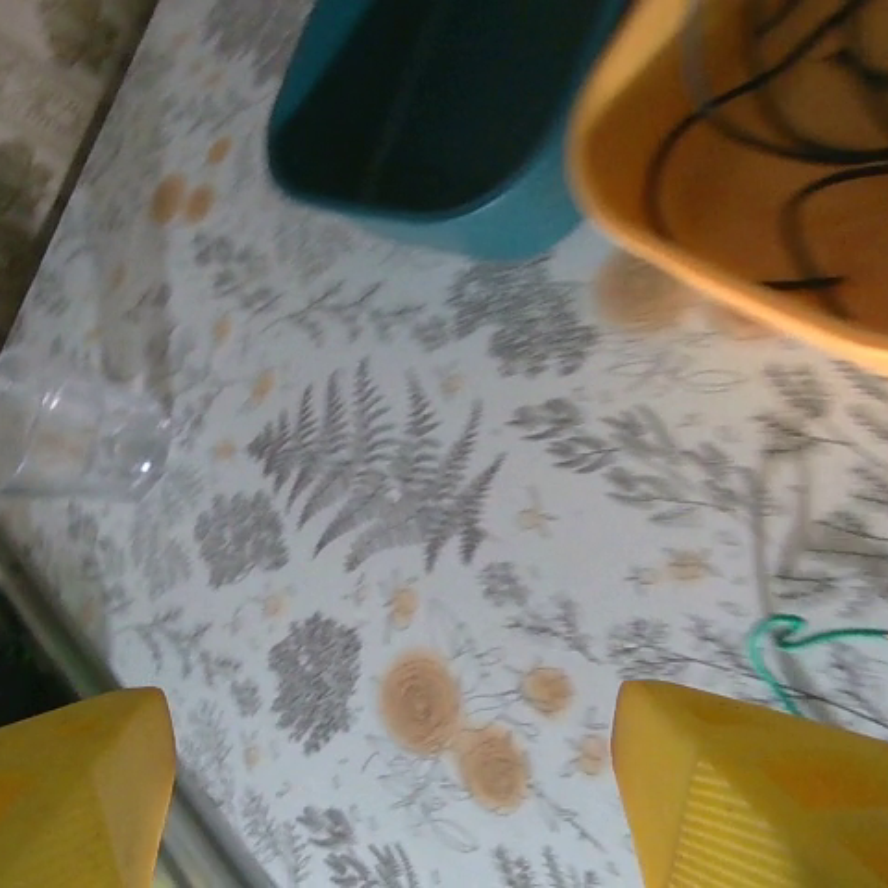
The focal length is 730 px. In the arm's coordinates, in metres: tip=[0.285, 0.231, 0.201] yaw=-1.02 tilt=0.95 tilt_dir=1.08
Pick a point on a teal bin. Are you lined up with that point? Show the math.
Teal bin: pixel (419, 121)
Spot straight below the gripper: (718, 696)
Offset right in the image ≈ -0.097 m
Offset up in the image ≈ 0.284 m
Image right, in the arm's axes = (cos(yaw), sin(yaw)) = (cos(-1.02), sin(-1.02)) = (0.523, -0.852)
Image up, in the arm's axes = (-sin(yaw), cos(yaw)) = (0.852, 0.523)
Move = offset right × image right + offset up × image up = -0.097 × (0.523, -0.852) + 0.284 × (0.852, 0.523) = (0.191, 0.231) m
Goal = tip + move = (0.285, 0.231) + (0.191, 0.231) = (0.476, 0.462) m
Distance to move = √(0.191² + 0.231²) = 0.300 m
Lined up (within 0.02 m)? 0.300 ≥ 0.02, so no
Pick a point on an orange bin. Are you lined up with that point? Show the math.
Orange bin: pixel (866, 254)
Spot straight below the gripper: (718, 696)
Offset right in the image ≈ 0.071 m
Offset up in the image ≈ 0.136 m
Image right, in the arm's axes = (cos(yaw), sin(yaw)) = (cos(-1.02), sin(-1.02)) = (0.523, -0.852)
Image up, in the arm's axes = (-sin(yaw), cos(yaw)) = (0.852, 0.523)
Move = offset right × image right + offset up × image up = 0.071 × (0.523, -0.852) + 0.136 × (0.852, 0.523) = (0.153, 0.011) m
Goal = tip + move = (0.285, 0.231) + (0.153, 0.011) = (0.438, 0.242) m
Distance to move = √(0.153² + 0.011²) = 0.153 m
Lined up (within 0.02 m)? 0.153 ≥ 0.02, so no
